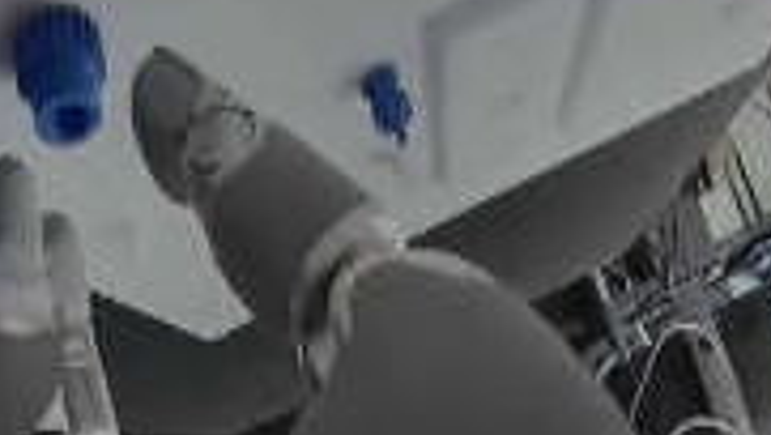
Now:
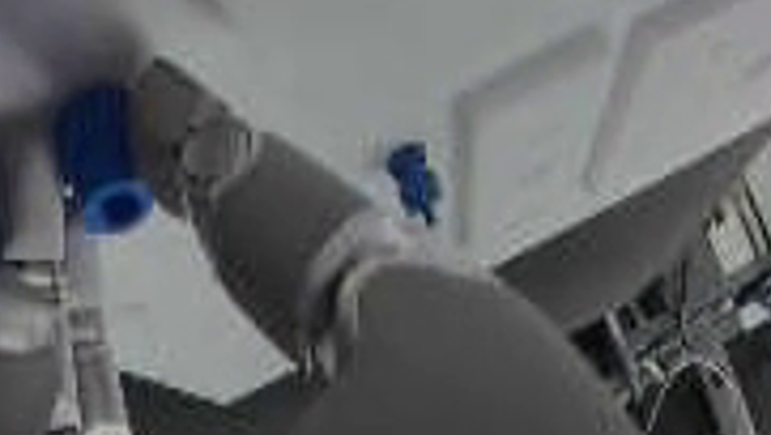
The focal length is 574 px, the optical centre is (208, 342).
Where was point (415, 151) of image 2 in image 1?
[387, 72]
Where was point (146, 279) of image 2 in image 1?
[129, 198]
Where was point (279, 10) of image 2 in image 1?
out of view
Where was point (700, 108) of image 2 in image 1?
[675, 50]
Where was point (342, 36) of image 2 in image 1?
out of view
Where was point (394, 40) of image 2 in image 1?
out of view
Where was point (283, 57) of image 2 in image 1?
out of view
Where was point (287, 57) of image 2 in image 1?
out of view
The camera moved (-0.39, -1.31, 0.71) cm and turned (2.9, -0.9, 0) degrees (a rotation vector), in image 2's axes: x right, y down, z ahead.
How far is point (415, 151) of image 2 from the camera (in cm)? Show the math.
Match in image 1: (387, 72)
Lens distortion: too large to triangulate
Estimated depth: about 16.8 cm
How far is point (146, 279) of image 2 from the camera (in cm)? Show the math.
Match in image 1: (129, 198)
Lens distortion: too large to triangulate
Estimated depth: about 19.3 cm
